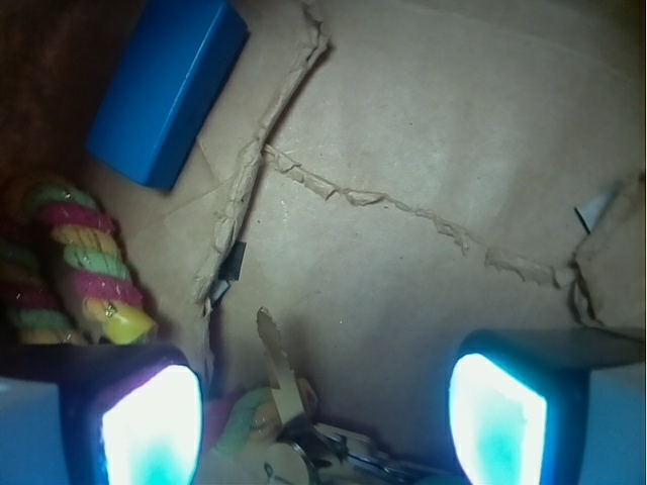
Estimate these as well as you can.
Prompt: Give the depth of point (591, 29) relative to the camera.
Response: Around 3.5 inches.

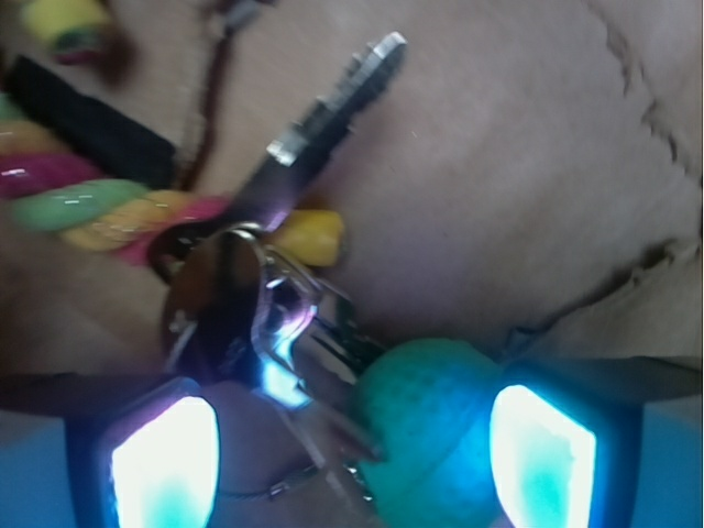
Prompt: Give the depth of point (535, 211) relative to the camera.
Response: Around 3.2 inches.

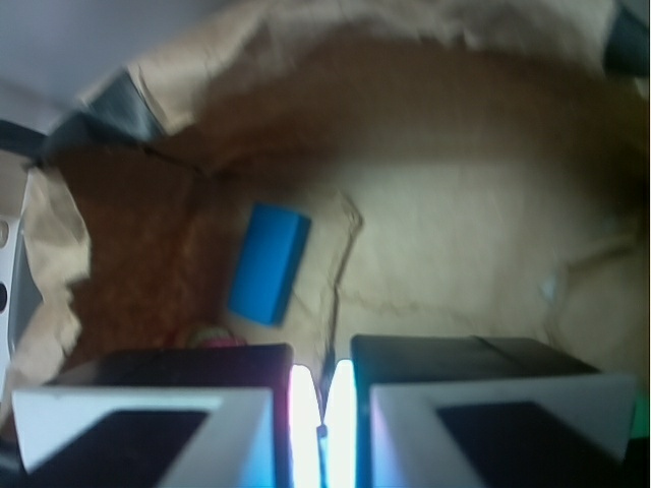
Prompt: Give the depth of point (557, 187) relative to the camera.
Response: Around 6.0 inches.

